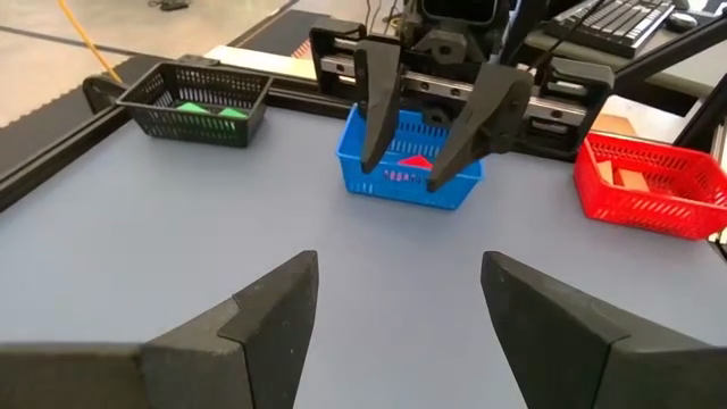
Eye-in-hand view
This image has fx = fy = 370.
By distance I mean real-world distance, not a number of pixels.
distance from point 389,208 to point 78,56 is roughly 3080 mm
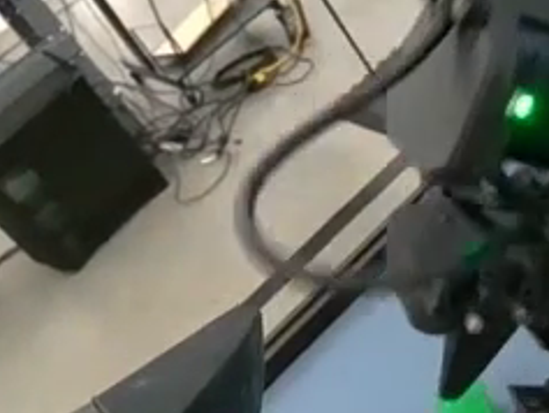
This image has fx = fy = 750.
distance from point 334,42 to point 114,54 is roughly 914 mm
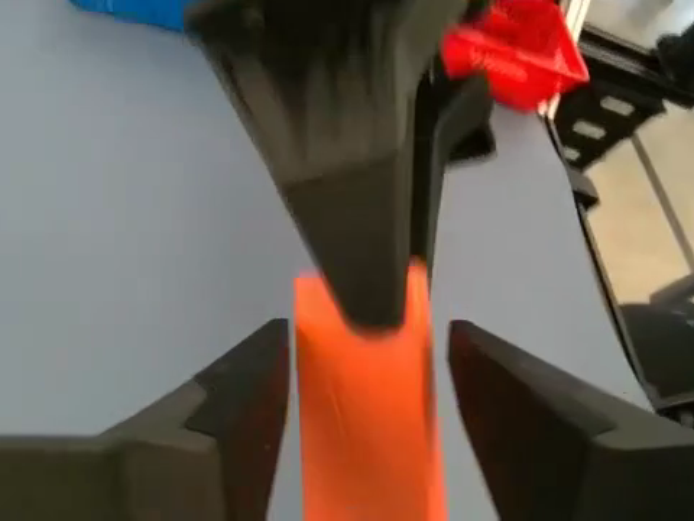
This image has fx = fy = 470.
distance from point 71,395 to point 396,475 is roughly 163 mm
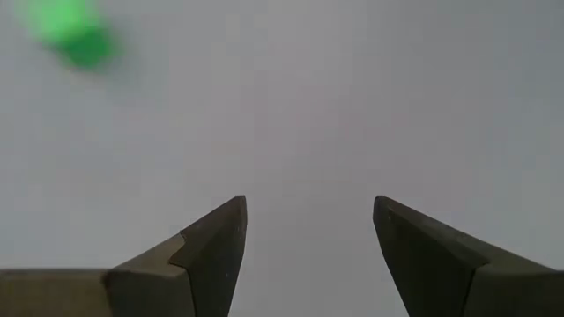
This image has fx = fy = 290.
distance from point 465,255 to point 354,162 is roughly 121 mm
